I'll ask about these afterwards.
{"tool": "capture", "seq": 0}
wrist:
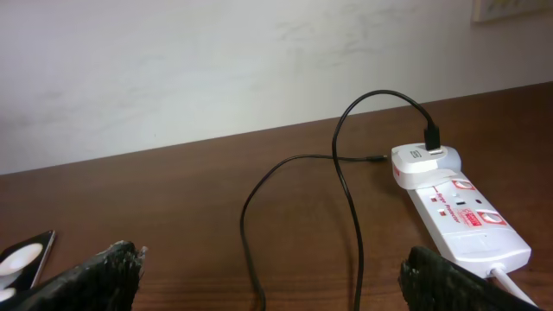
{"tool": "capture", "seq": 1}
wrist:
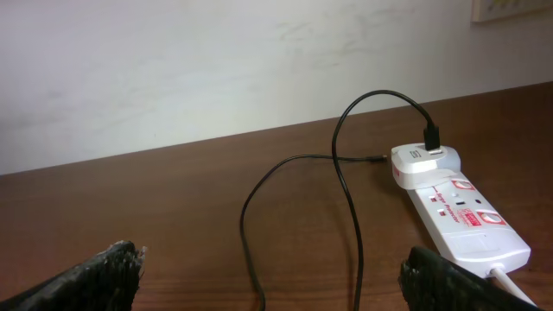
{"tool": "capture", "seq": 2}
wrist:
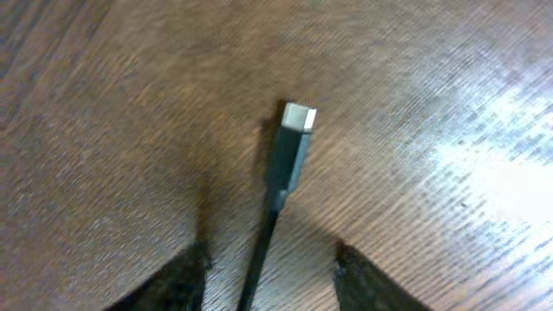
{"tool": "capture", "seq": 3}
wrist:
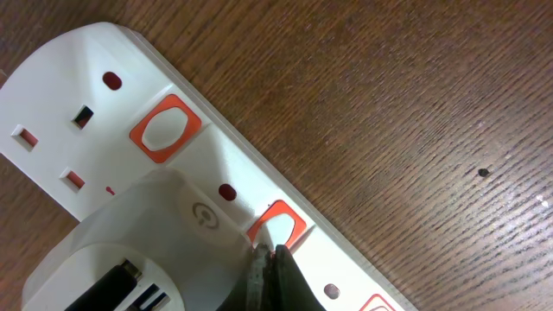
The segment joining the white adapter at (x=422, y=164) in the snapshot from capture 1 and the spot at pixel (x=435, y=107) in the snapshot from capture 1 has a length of 31 cm.
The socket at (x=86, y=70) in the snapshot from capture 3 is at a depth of 10 cm.
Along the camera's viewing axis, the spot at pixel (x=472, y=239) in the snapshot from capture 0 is 25 cm out.
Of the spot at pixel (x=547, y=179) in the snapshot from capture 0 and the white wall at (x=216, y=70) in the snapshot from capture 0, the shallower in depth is the spot at pixel (x=547, y=179) in the snapshot from capture 0.
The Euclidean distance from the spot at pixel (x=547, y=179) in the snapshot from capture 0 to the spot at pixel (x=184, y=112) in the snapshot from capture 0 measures 62 cm.
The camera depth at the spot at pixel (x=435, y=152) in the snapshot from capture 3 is 12 cm.
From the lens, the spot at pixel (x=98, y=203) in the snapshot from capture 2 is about 10 cm away.
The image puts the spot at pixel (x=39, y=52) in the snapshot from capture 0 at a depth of 58 cm.
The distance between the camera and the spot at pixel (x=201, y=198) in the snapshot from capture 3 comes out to 9 cm.
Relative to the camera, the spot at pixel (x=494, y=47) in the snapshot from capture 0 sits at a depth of 52 cm.
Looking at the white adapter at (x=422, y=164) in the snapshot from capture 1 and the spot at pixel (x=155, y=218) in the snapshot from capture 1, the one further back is the spot at pixel (x=155, y=218) in the snapshot from capture 1.
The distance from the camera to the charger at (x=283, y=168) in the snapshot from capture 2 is 8 cm.
